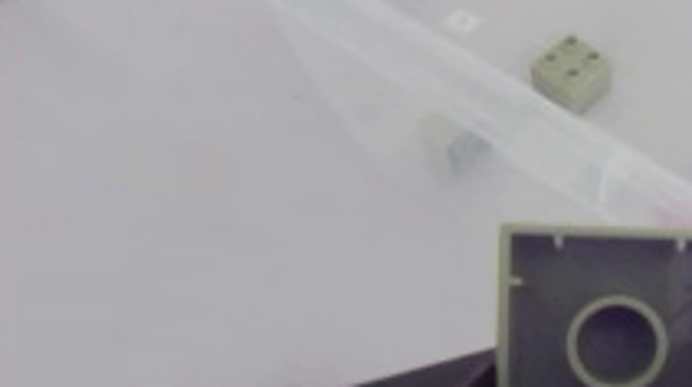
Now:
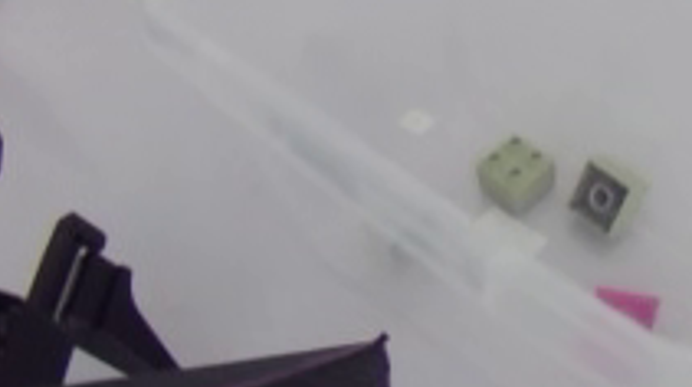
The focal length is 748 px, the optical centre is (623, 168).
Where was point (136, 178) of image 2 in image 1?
[167, 93]
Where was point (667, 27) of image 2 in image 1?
out of view
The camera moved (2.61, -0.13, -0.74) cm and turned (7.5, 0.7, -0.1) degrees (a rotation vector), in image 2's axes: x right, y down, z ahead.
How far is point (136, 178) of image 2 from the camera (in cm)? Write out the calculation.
Same point in image 1: (167, 93)
Lens distortion: too large to triangulate
Depth by eye ~ 41.7 cm
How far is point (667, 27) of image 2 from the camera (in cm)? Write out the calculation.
Same point in image 1: out of view, so can't triangulate
Depth by eye ~ 33.8 cm
